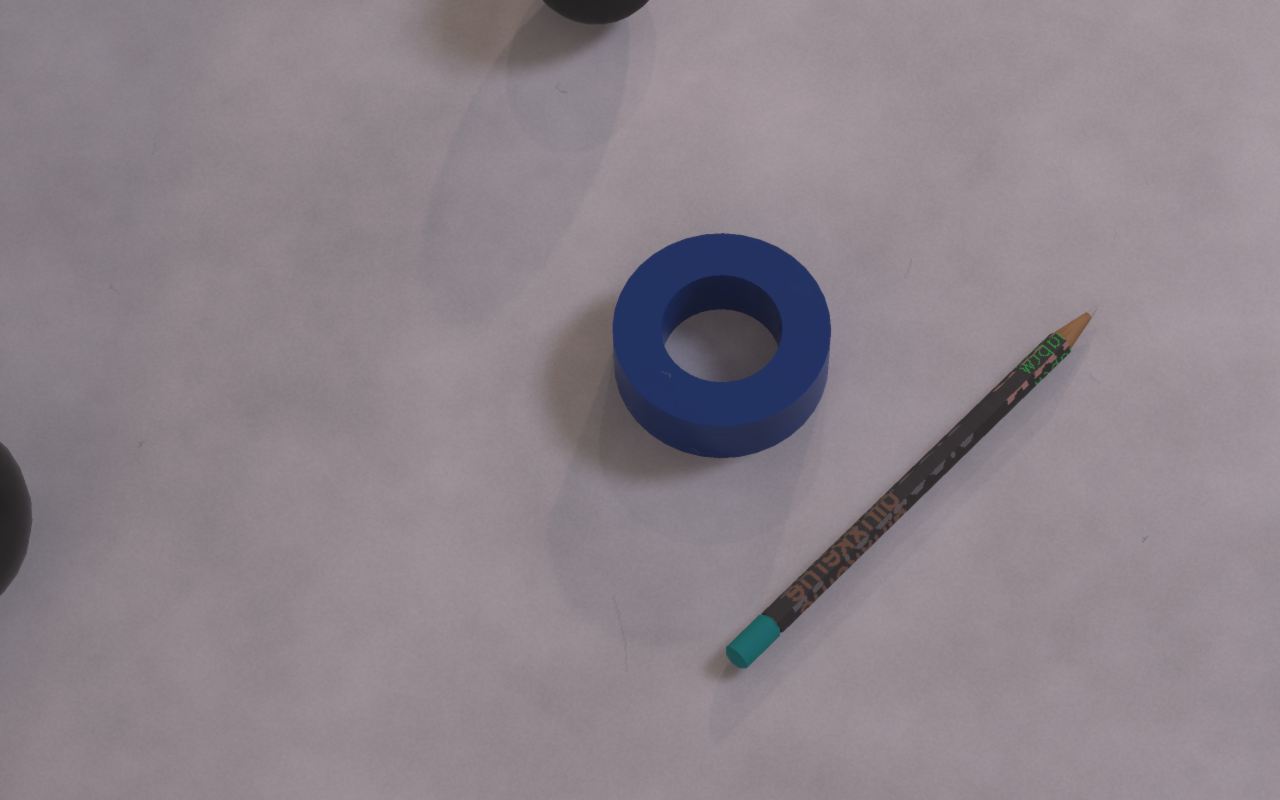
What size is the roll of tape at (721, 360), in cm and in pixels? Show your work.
Actual size ≈ 6.1 cm
Edges: (721, 233), (721, 457)
Apparent size = 457 - 233 = 224 px
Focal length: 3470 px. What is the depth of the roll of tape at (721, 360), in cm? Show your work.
Distance = focal length × actual size / apparent size = 3470 × 6.1 / 224 = 94.5 cm
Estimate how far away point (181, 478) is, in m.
0.918
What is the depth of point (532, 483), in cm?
91.6
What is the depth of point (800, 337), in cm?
91.3
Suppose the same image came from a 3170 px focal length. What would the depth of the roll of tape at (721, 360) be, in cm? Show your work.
Distance = focal length × actual size / apparent size = 3170 × 6.1 / 224 = 86.3 cm
